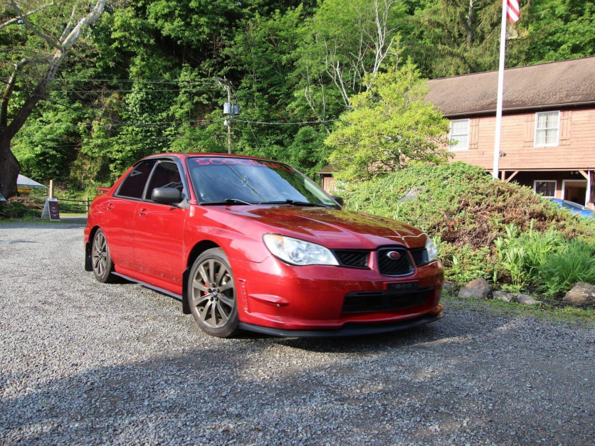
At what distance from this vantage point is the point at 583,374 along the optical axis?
3302 millimetres

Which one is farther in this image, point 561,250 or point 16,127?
point 16,127

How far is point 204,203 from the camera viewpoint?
14.6 feet

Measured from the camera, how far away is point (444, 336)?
4177mm

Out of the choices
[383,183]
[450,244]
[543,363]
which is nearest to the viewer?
[543,363]

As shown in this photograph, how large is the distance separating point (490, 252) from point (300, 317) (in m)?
4.43

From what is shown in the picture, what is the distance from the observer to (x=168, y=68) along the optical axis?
42236mm

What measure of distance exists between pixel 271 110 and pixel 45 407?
39512mm

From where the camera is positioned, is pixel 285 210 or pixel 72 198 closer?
pixel 285 210

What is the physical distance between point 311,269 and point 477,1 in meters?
42.4

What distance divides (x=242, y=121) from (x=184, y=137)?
4.80m

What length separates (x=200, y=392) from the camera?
115 inches

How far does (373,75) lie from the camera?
19.2 m

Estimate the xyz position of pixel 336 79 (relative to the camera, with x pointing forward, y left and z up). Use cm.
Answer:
(3842, -308, 1139)

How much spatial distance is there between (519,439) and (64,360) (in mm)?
2952

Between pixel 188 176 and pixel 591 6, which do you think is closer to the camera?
pixel 188 176

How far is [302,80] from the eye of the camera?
124 ft

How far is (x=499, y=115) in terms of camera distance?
54.8 feet

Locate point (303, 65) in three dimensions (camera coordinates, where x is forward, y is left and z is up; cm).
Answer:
(3734, -47, 1210)

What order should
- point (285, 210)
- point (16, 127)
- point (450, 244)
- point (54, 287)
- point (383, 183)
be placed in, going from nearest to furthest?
point (285, 210), point (54, 287), point (450, 244), point (383, 183), point (16, 127)

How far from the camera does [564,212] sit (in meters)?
8.15

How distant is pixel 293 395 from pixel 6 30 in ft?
97.6

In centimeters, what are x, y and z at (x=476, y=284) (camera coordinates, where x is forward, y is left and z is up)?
(611, -227, -78)
